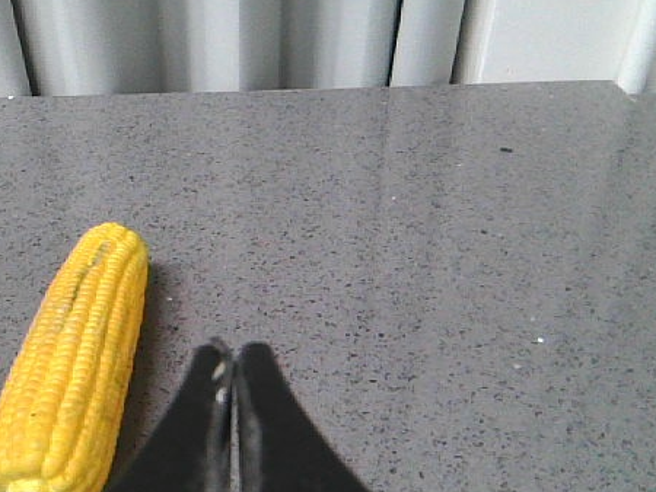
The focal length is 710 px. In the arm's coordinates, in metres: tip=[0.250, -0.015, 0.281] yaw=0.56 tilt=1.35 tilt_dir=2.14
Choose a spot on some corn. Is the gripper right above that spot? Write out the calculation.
Corn: pixel (50, 434)
Spot straight below the gripper: below the picture
Offset right in the picture ≈ -0.072 m
Offset up in the picture ≈ 0.092 m
Picture right, in the arm's axes = (cos(yaw), sin(yaw)) = (cos(0.56), sin(0.56)) = (0.847, 0.531)
Picture up, in the arm's axes = (-sin(yaw), cos(yaw)) = (-0.531, 0.847)
Move = offset right * picture right + offset up * picture up = -0.072 * (0.847, 0.531) + 0.092 * (-0.531, 0.847) = (-0.110, 0.040) m
Target = tip + move = (0.250, -0.015) + (-0.110, 0.040) = (0.140, 0.025) m
Length of the move = sqrt((-0.110)^2 + 0.040^2) = 0.117 m
Lined up (within 0.02 m)? 0.117 >= 0.02, so no
